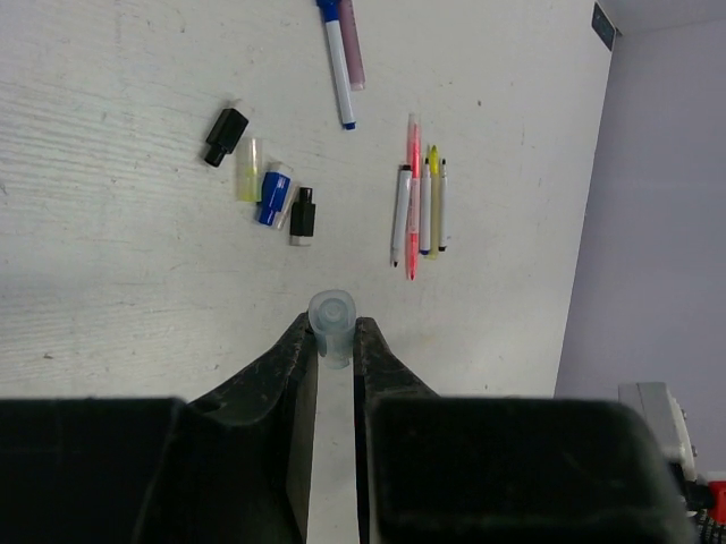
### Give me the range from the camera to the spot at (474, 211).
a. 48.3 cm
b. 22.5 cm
a.

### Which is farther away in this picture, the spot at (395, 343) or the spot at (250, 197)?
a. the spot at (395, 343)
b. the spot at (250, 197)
a.

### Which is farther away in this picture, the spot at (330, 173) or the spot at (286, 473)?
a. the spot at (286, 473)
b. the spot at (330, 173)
b.

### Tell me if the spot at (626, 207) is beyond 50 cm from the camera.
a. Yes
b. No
a.

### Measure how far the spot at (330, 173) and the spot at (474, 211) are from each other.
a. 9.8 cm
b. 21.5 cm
b.

